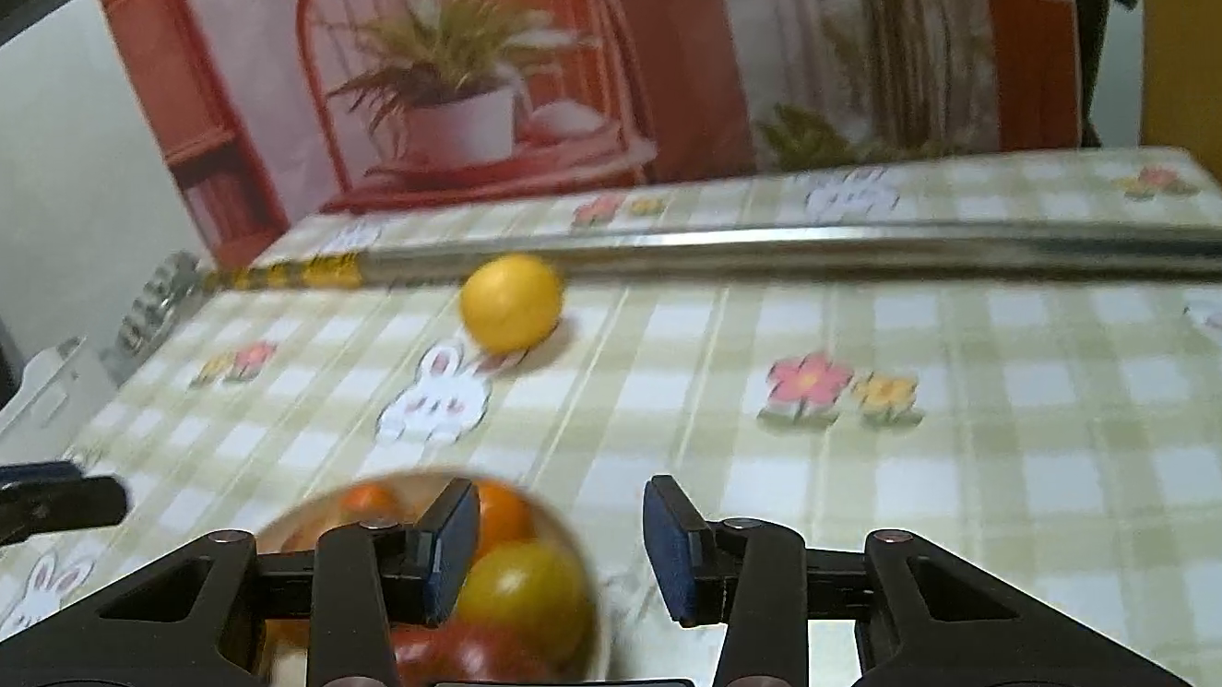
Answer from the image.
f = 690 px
Test: the yellow citrus fruit at (510, 304) width greater than 3 centimeters? Return JSON. -> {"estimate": true}
Looking at this photo, is the beige plate or the yellow citrus fruit at (510, 304) farther from where the picture was taken? Return JSON. -> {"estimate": "yellow citrus fruit"}
